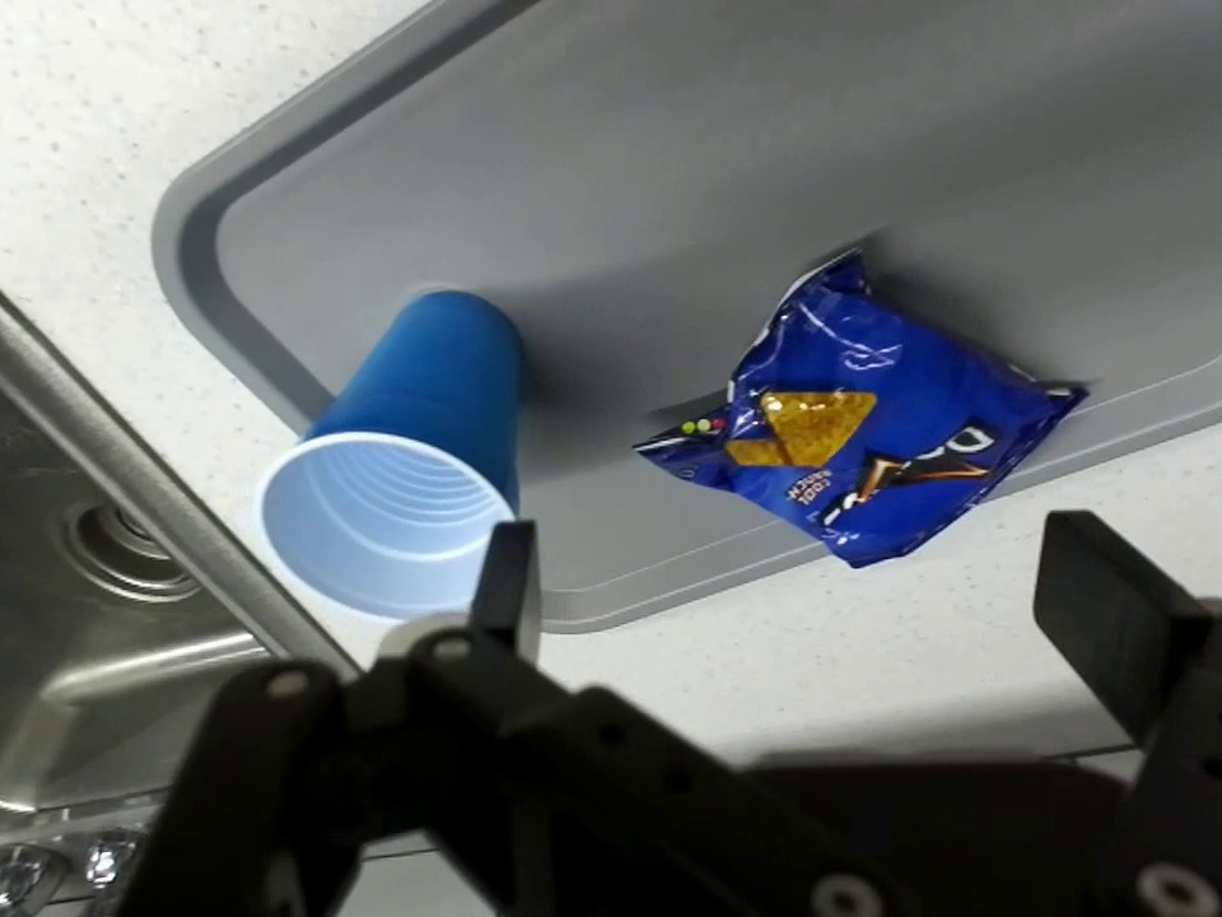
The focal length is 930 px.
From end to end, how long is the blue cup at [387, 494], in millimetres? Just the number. 130
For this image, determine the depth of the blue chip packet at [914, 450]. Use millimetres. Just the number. 369
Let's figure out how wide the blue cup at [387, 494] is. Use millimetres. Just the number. 67
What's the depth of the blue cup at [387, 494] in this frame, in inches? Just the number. 13.4
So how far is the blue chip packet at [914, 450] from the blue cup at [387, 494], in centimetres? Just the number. 20.4
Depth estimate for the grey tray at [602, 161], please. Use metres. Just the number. 0.341
